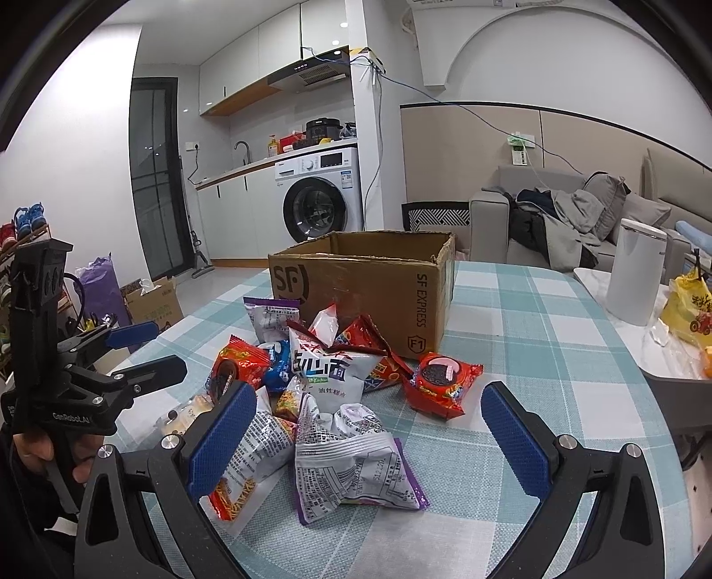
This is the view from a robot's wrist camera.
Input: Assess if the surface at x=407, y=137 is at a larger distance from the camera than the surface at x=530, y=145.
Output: yep
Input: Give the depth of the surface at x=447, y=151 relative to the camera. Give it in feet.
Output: approx. 6.0 ft
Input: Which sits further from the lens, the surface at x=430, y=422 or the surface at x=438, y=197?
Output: the surface at x=438, y=197
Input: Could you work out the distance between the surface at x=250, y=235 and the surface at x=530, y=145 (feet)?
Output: approx. 8.2 ft
